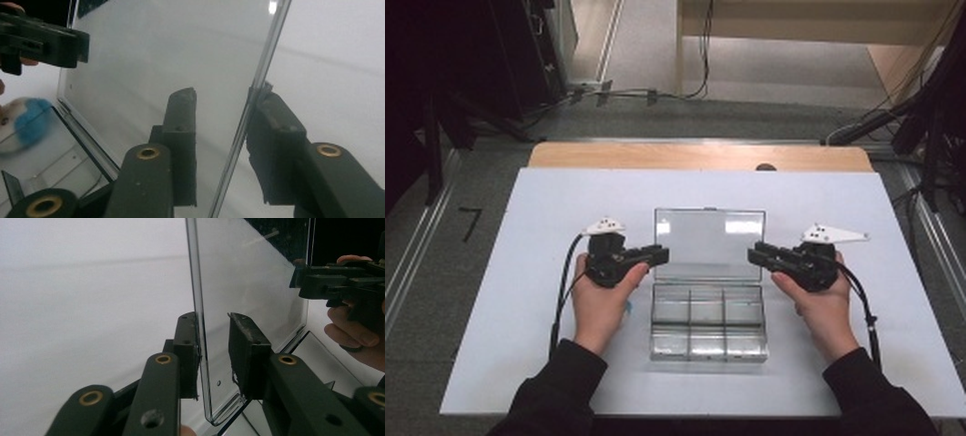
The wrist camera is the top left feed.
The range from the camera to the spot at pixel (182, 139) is 0.076 metres.
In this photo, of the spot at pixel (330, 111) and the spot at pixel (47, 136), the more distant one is the spot at pixel (47, 136).
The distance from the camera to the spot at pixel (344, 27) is 0.242 metres.
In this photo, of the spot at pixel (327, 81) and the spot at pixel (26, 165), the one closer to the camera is the spot at pixel (327, 81).
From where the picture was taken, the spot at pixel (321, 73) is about 0.211 metres away.
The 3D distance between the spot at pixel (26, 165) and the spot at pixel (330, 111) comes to 0.262 metres.
